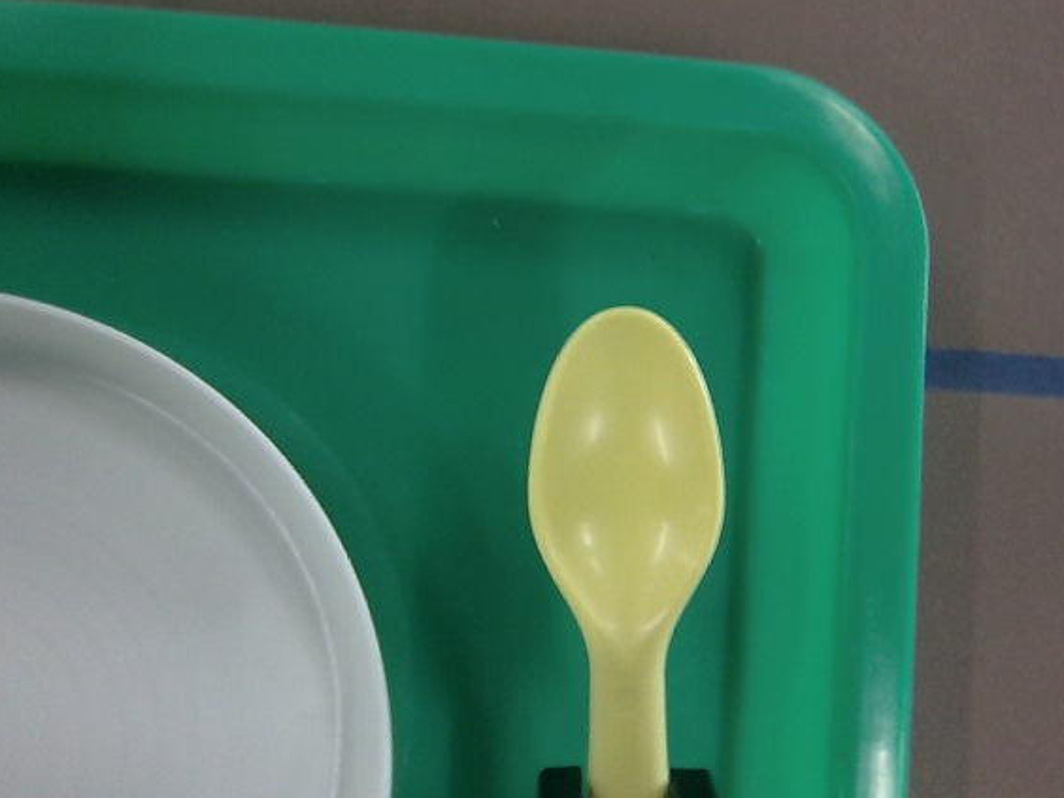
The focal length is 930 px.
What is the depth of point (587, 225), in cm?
21.3
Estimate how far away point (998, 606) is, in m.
0.222
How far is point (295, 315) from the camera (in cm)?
20.5
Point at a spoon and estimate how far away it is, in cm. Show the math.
Position in the image: (627, 476)
Edges: (540, 552), (714, 552)
Size in the image = 714 - 540 = 174 px
Physical size ≈ 3.2 cm
Depth = focal length × physical size / size in the image = 930 × 3.2 / 174 = 17.1 cm
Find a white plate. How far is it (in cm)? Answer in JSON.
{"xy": [131, 553], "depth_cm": 19.2}
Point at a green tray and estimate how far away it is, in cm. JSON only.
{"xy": [846, 459], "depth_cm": 18.9}
